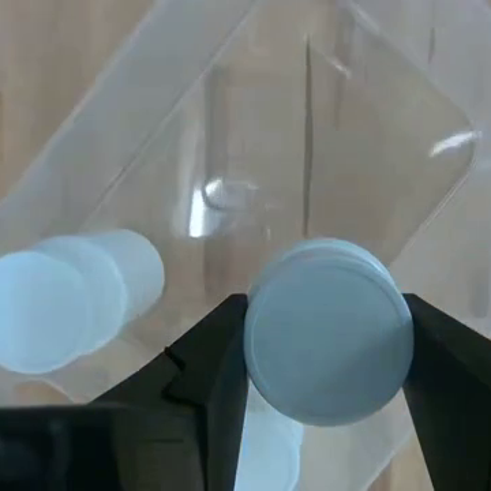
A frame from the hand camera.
**Question:** Relative to the cap located at (262, 367), is the gripper on the right? Return a boolean.
**Answer:** True

**Question:** From the gripper's fingertips, is the white pill bottle located at (330, 349) at most 3 centimetres away in a straight line? Return a boolean.
**Answer:** True

